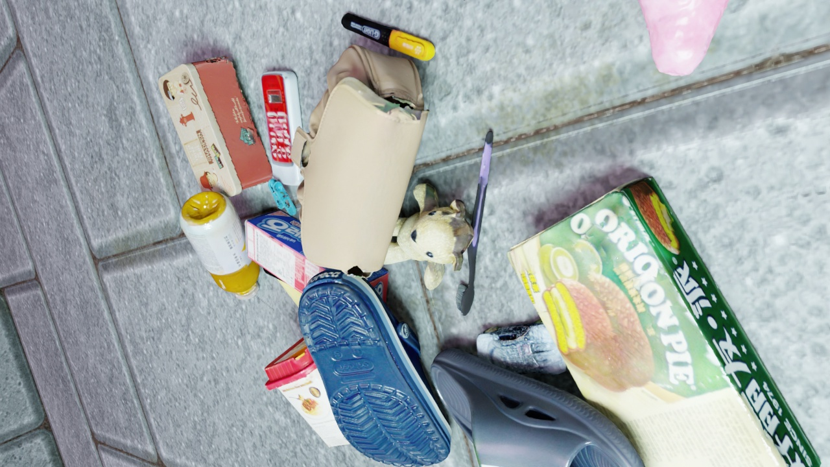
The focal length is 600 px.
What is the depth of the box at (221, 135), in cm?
77.0
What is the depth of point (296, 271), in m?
0.69
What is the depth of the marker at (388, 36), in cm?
57.4
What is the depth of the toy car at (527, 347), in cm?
55.1
